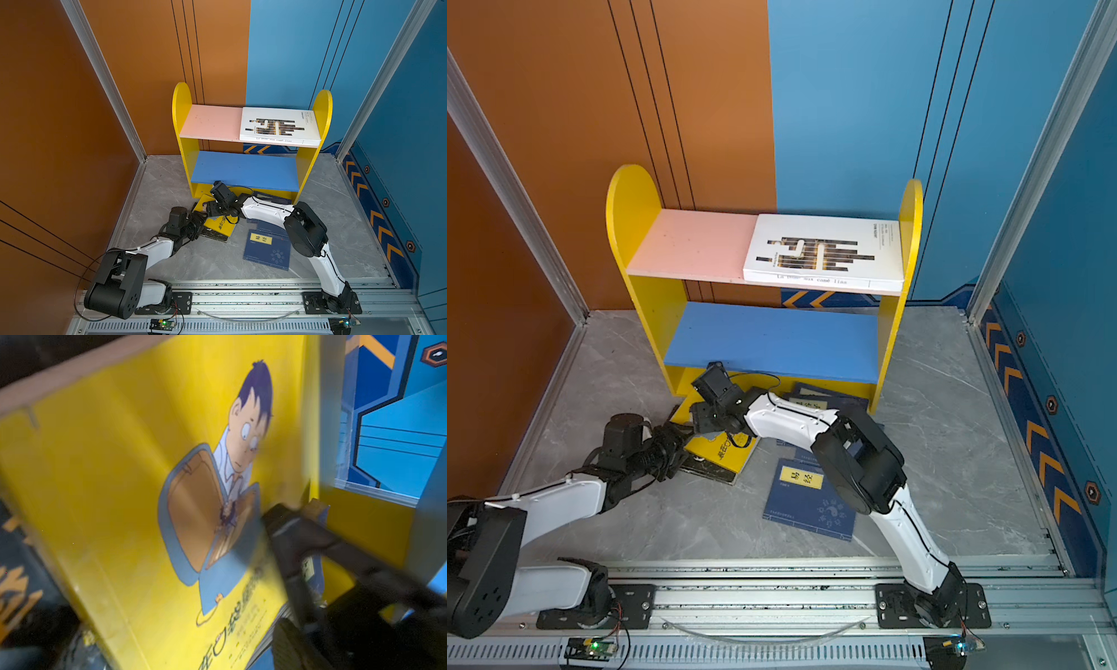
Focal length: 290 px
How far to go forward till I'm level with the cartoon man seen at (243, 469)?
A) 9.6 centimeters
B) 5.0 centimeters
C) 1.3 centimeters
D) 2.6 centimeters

B)

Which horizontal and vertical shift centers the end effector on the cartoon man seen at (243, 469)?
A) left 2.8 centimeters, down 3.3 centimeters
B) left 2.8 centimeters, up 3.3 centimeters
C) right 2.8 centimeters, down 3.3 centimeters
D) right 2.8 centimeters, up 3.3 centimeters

D)

